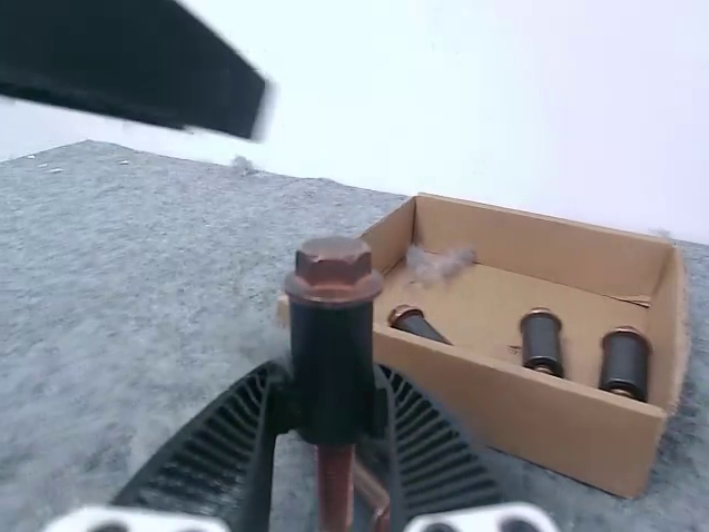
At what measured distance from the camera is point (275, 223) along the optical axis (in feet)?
1.367

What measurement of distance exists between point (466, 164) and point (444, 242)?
12.3 cm

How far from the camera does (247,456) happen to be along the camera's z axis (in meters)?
0.091

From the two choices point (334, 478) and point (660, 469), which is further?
point (660, 469)

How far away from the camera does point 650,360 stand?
8.68 inches

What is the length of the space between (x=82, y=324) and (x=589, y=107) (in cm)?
36.7

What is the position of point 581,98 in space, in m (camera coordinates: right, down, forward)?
(0.167, -0.123, 0.367)

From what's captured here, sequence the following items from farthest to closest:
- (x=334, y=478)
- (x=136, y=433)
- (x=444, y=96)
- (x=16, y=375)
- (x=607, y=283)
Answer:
(x=444, y=96) > (x=607, y=283) > (x=16, y=375) > (x=136, y=433) > (x=334, y=478)

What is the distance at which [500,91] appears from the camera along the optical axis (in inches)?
15.48

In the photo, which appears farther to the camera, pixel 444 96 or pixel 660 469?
pixel 444 96

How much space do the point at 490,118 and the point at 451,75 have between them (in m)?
0.047

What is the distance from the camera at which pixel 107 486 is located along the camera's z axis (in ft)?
0.616

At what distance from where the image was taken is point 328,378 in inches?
4.31

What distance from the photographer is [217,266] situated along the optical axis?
0.349 metres

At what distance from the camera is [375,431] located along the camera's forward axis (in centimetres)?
11.4

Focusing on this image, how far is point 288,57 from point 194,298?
0.271 meters

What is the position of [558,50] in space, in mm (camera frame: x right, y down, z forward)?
(147, -156, 362)

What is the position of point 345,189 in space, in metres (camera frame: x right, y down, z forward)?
(-0.009, -0.074, 0.487)

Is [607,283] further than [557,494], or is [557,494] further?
[607,283]

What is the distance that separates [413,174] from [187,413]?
0.306 meters

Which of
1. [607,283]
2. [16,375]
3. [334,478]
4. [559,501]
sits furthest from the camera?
[607,283]

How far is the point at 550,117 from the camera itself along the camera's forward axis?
0.383 meters

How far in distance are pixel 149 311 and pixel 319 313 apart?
0.747 feet
